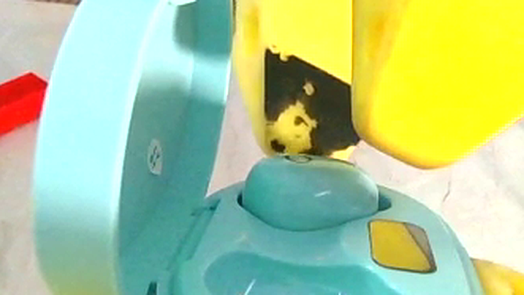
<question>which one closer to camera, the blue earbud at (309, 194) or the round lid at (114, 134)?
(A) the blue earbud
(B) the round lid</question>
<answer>(B)</answer>
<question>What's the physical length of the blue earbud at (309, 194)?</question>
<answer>0.020 m.</answer>
